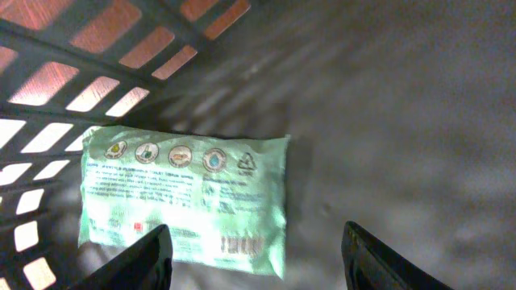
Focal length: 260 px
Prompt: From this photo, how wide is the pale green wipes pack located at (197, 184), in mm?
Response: 70 millimeters

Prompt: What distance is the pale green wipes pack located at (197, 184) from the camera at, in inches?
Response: 5.5 inches

